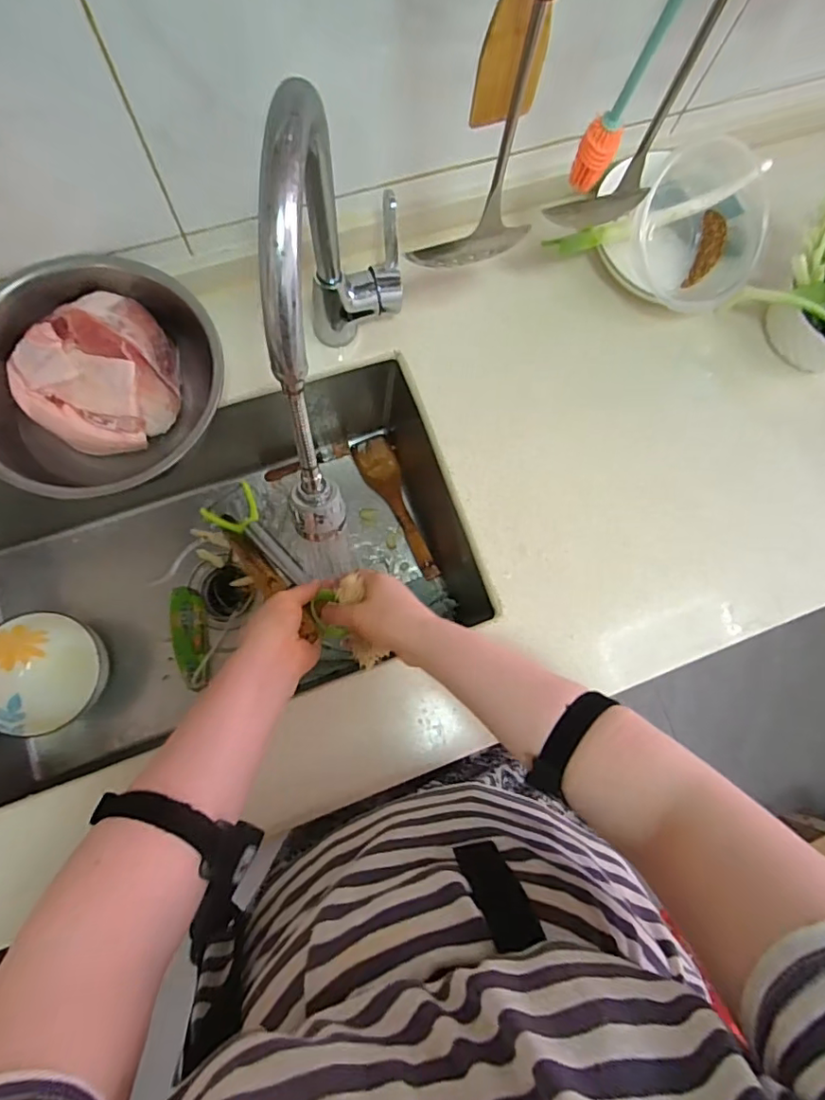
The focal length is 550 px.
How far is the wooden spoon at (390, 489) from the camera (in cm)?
84.5
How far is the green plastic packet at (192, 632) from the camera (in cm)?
79.2
